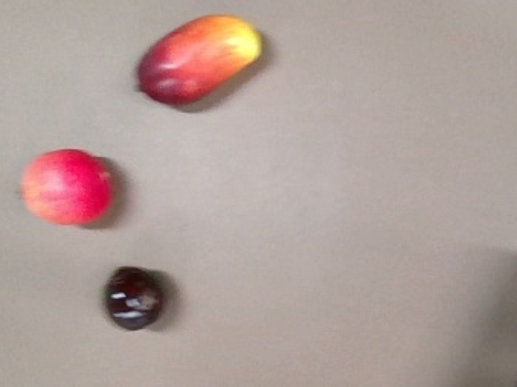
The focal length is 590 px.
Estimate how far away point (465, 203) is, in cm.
54.9
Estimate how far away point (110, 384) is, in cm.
61.3
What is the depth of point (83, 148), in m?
0.612
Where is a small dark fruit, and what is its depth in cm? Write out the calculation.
Position in the image: (133, 293)
Edge pixels: (112, 277), (155, 320)
Apparent size = √((155 − 112)² + (320 − 277)²) = 61 px
Real size ≈ 5.8 cm
Depth = focal length × real size ÷ apparent size = 590 × 5.8 ÷ 61 = 56.1 cm
